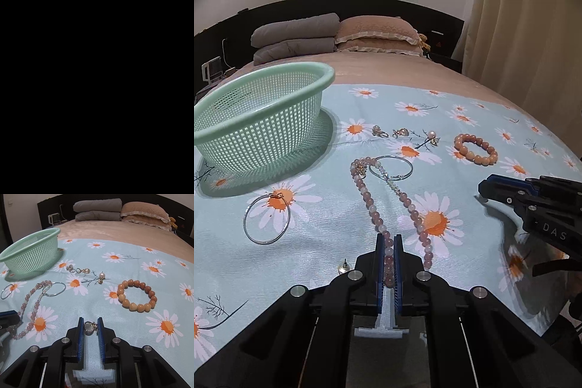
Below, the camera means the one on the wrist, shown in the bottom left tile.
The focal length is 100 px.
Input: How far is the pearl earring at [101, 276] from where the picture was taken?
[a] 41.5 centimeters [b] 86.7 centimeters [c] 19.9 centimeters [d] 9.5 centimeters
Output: c
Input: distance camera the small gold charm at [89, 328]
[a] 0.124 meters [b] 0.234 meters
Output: a
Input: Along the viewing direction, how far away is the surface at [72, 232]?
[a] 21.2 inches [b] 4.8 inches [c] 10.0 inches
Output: a
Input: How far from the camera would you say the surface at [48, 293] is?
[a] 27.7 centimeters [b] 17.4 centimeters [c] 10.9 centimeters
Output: b
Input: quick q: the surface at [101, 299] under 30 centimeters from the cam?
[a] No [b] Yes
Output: b
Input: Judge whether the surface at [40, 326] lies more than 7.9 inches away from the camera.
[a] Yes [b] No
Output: b
